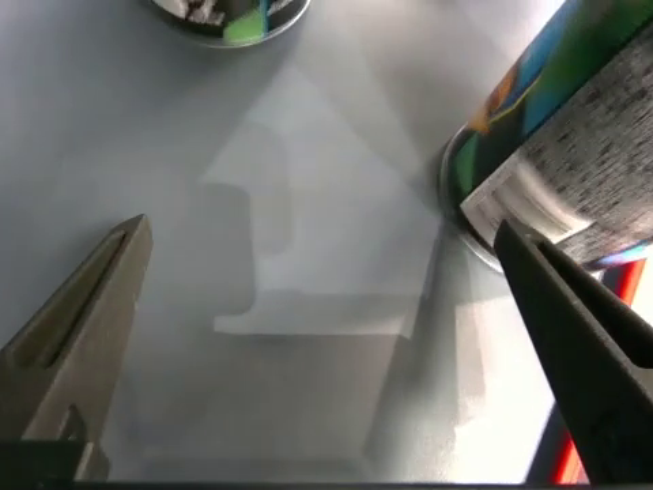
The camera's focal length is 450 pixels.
Given the spot at (614,425) and the spot at (174,230), the farther one from the lens is the spot at (174,230).
Given the spot at (320,440) and the spot at (222,136), the farther one from the lens is the spot at (222,136).
Given the spot at (648,116) and the spot at (291,217), the farther one from the lens is the spot at (291,217).
